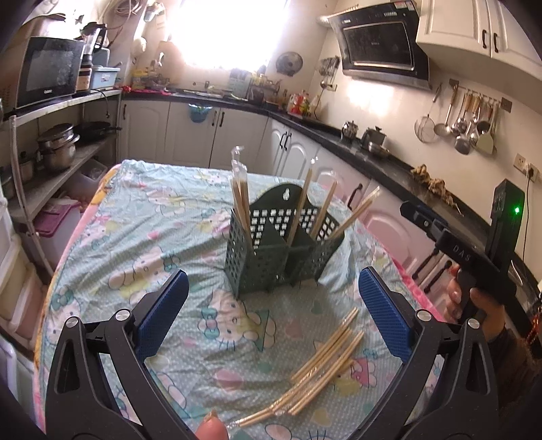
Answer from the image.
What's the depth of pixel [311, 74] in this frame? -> 1.95 m
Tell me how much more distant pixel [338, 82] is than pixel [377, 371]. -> 1.39 m
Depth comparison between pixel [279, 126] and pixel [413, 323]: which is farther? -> Pixel [279, 126]
